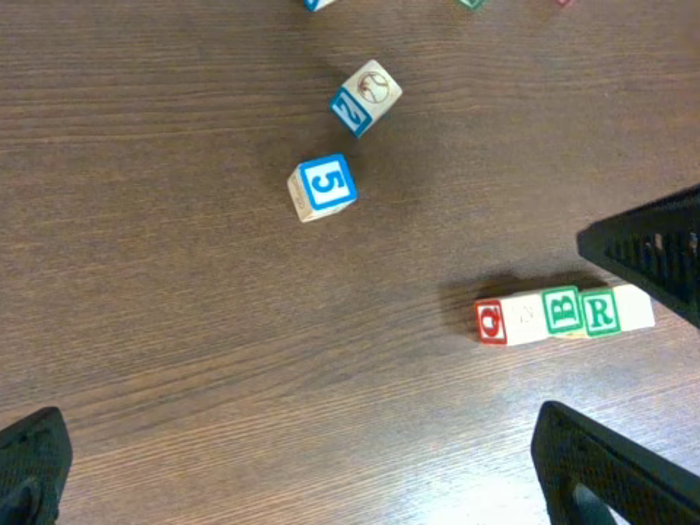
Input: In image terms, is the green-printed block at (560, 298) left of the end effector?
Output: no
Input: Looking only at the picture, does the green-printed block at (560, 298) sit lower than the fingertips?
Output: no
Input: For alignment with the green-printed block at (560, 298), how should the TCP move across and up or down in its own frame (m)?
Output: right by 0.168, down by 0.084
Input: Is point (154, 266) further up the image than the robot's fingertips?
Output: yes
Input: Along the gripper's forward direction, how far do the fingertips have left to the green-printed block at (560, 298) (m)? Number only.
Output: 0.196
